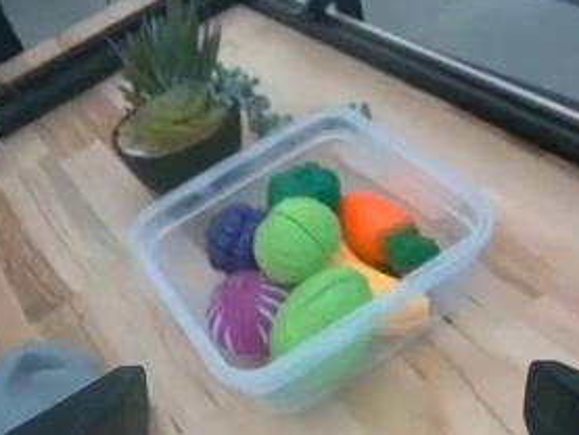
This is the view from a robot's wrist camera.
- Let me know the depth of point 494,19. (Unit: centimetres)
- 234.7cm
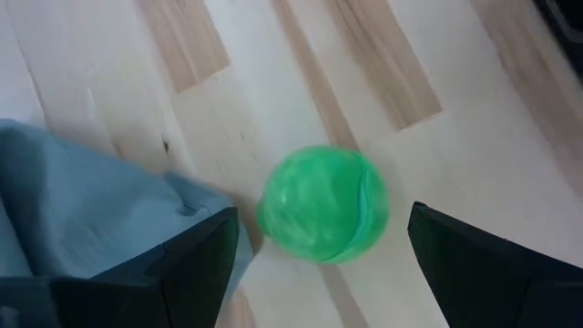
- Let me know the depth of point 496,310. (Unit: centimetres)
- 6.6cm
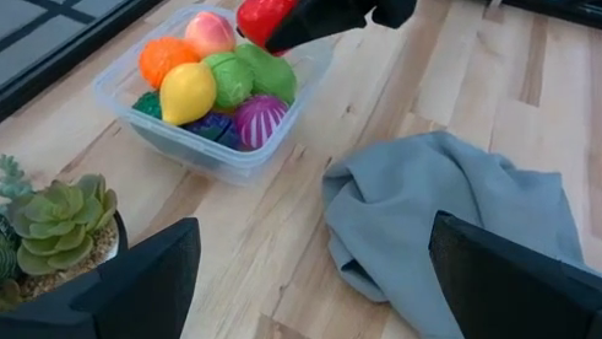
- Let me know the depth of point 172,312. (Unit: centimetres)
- 8.5cm
